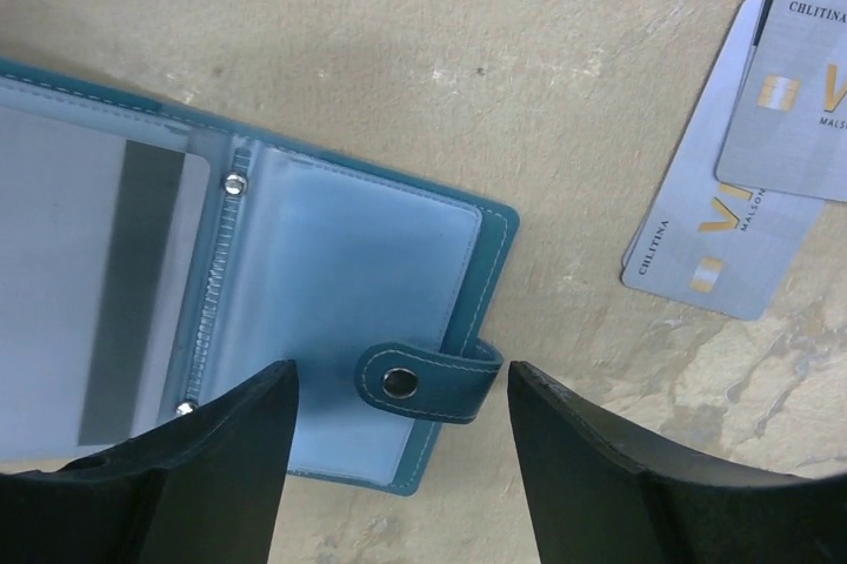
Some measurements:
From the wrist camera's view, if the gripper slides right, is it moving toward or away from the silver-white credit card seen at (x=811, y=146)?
toward
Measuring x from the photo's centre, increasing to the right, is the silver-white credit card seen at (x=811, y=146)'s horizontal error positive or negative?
positive
